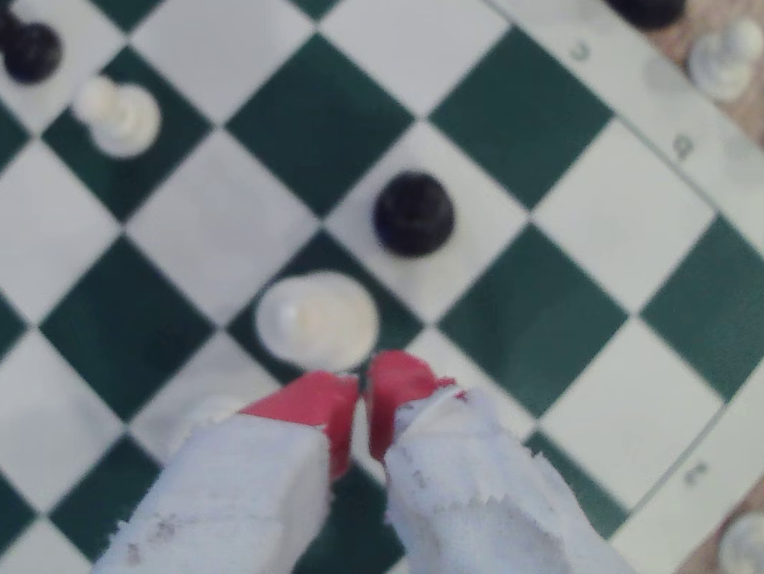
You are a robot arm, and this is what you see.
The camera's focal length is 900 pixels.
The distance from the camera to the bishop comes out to 19.8 cm.
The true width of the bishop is 1.9 cm.
